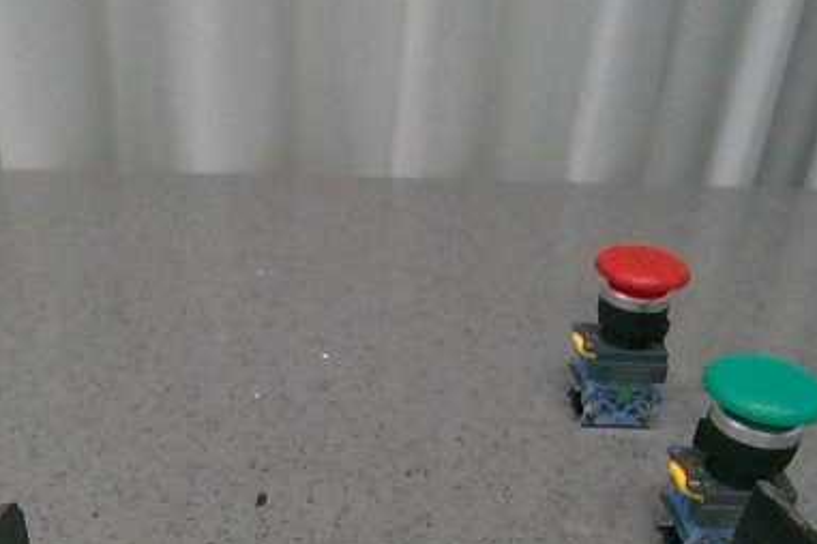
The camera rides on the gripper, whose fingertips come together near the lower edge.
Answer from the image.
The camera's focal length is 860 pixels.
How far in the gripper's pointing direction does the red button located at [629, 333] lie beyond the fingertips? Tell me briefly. 241mm.
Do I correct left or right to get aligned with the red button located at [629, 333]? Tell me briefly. Confirmed: right.
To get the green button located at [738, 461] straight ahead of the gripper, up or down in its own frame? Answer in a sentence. The gripper should go down.
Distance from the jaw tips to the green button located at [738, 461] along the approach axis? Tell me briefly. 145mm ahead.
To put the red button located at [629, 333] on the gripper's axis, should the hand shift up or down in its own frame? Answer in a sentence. You'd move down.
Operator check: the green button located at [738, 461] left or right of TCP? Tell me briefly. Easy: right.
